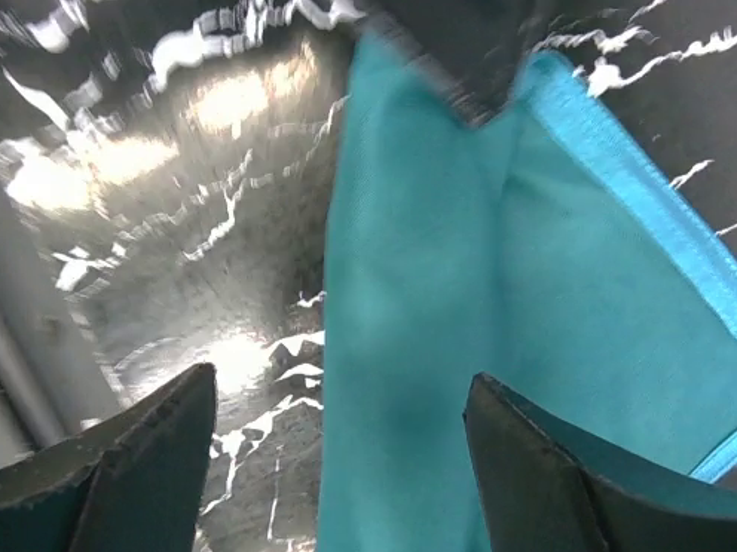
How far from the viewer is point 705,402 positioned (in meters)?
0.206

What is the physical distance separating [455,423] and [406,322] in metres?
0.035

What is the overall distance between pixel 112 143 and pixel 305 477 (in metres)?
0.135

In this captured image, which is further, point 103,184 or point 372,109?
point 103,184

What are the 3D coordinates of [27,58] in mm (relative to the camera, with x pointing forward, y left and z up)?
(191, 114, 73)

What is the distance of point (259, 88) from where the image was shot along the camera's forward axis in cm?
19.3

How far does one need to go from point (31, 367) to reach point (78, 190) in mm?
67

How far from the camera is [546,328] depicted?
0.202 meters

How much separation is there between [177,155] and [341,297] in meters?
0.075

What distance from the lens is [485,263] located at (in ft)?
0.595

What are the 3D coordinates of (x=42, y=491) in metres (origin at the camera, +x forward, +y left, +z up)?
(0.070, 0.041, -0.027)

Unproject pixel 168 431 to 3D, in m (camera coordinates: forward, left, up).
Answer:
(0.108, 0.038, -0.030)

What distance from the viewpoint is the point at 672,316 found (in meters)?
0.202

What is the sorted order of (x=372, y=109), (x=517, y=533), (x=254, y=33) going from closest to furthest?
(x=517, y=533) < (x=372, y=109) < (x=254, y=33)

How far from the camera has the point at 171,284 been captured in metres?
0.200

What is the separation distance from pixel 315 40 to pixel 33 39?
0.094 m

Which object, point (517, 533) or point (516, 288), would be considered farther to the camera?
point (516, 288)

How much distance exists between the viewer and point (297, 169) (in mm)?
196

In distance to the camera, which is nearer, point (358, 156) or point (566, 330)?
point (358, 156)

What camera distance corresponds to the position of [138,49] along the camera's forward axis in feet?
0.628

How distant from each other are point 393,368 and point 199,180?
0.091 m

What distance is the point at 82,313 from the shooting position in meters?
0.201

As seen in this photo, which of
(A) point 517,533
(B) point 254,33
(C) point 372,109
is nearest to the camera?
(A) point 517,533
